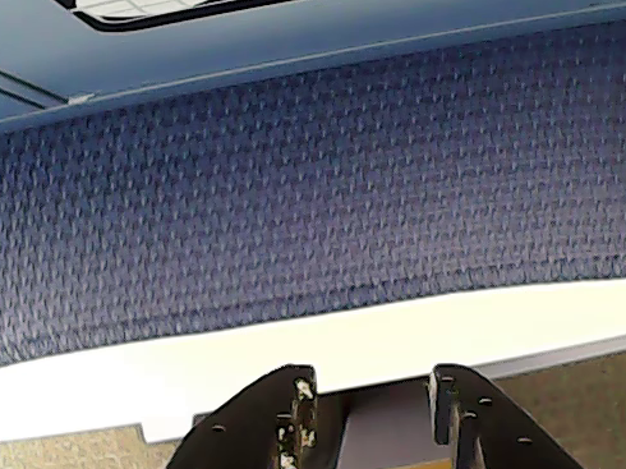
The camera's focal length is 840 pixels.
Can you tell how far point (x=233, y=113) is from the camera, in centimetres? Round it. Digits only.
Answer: 31
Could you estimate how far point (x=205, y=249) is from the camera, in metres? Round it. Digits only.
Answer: 0.31
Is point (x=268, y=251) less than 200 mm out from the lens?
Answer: no
